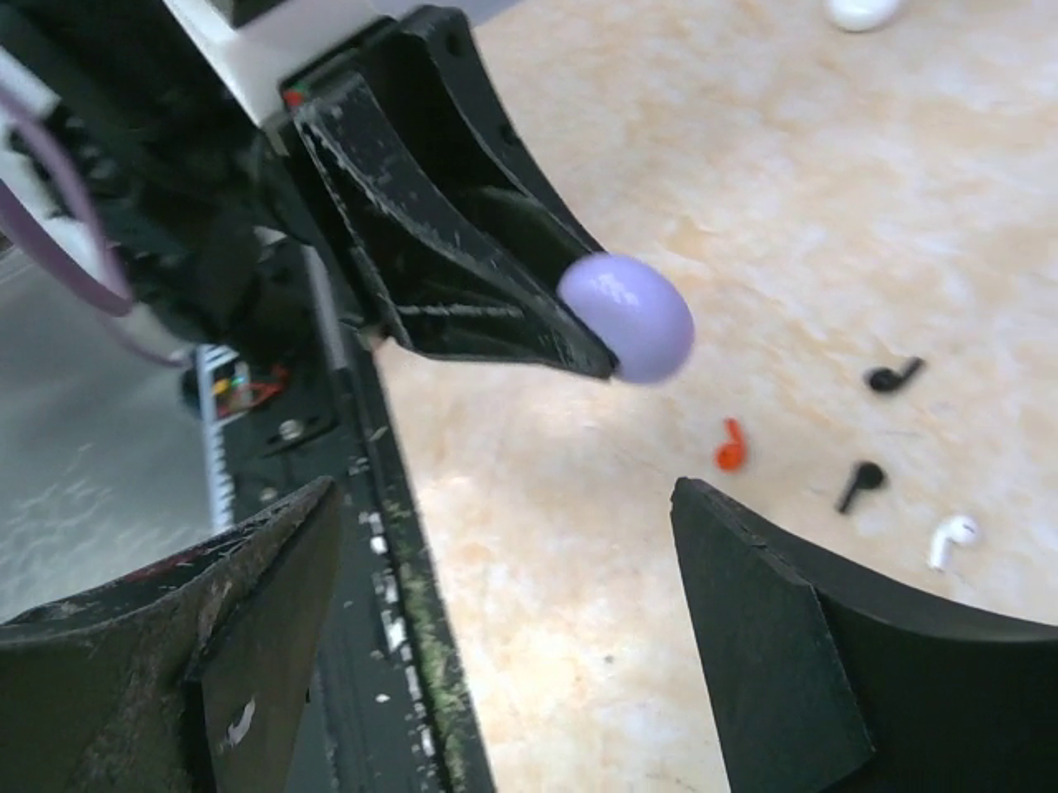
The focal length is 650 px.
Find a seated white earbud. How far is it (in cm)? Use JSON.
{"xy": [961, 529], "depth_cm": 32.3}
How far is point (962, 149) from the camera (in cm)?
40.7
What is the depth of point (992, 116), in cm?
40.9
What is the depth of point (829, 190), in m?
0.43
